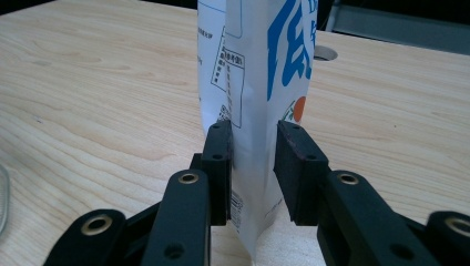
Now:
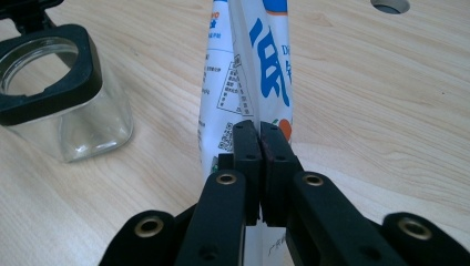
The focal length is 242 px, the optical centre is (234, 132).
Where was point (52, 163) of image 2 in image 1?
out of view
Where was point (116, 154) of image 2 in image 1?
out of view
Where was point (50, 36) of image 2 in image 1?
out of view
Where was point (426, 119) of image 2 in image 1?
[389, 155]
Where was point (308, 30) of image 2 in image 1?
hidden
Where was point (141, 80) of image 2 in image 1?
[39, 152]
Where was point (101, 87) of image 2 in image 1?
out of view
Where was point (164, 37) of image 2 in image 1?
[80, 99]
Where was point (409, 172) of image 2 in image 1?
hidden
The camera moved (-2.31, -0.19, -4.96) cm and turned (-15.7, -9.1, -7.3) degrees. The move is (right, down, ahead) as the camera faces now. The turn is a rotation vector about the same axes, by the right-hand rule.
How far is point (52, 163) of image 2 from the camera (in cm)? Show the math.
In image 1: out of view, so can't triangulate
Depth ≈ 21.6 cm
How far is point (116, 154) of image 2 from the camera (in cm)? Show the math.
In image 1: out of view, so can't triangulate
Depth ≈ 21.8 cm
